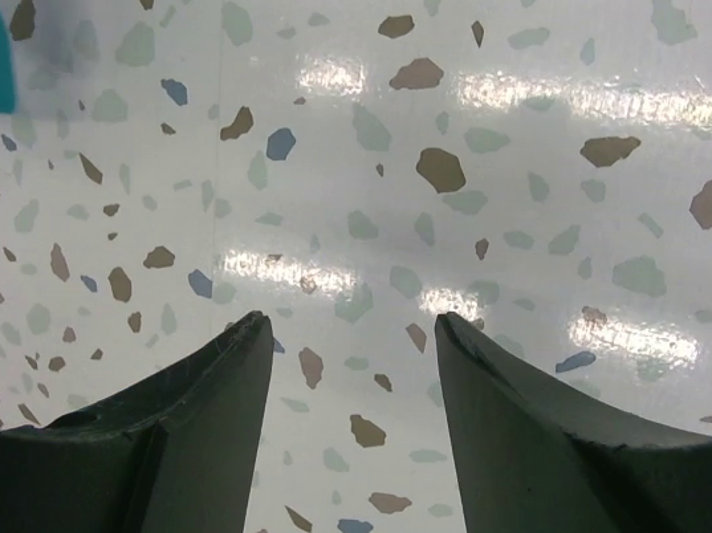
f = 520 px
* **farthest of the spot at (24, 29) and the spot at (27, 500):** The spot at (24, 29)
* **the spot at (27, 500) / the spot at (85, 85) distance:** 25.2 centimetres
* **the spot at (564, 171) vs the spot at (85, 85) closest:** The spot at (564, 171)
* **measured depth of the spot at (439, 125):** 20.6 centimetres
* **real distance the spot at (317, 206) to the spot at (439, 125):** 6.2 centimetres
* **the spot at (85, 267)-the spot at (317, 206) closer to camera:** The spot at (317, 206)
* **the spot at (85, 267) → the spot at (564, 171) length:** 24.0 centimetres
